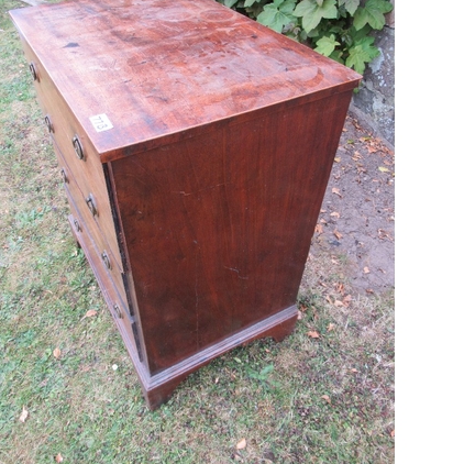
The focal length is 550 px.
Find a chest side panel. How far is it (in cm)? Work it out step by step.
Pixel: (223, 224)
Endpoints: (144, 341), (346, 92)
Apparent size = √((346 − 144)² + (341 − 92)²) = 321 px
Actual size ≈ 66.2 cm
Distance = focal length × actual size / apparent size = 550 × 66.2 / 321 = 113.4 cm
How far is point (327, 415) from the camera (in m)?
1.48
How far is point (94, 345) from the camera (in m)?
1.66
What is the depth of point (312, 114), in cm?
106.7
